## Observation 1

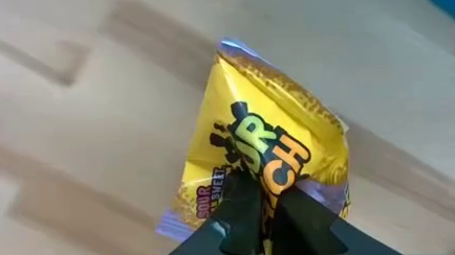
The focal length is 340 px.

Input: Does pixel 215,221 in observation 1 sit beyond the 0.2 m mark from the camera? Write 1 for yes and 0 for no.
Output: 0
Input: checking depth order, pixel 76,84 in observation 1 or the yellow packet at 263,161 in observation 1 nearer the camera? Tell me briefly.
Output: The closer one is the yellow packet at 263,161 in observation 1.
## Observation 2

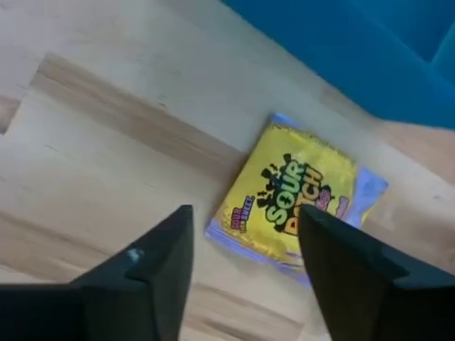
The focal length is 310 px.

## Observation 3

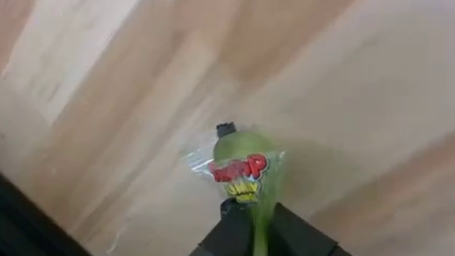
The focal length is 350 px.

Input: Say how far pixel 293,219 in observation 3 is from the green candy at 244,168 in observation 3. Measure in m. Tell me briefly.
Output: Best guess: 0.024 m.
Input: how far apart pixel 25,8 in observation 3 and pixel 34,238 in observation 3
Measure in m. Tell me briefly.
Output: About 0.100 m, straight-line.
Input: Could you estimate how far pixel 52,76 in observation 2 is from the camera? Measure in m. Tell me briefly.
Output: It's roughly 0.141 m from the lens.
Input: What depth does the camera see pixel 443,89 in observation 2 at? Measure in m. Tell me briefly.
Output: 0.115 m or so.
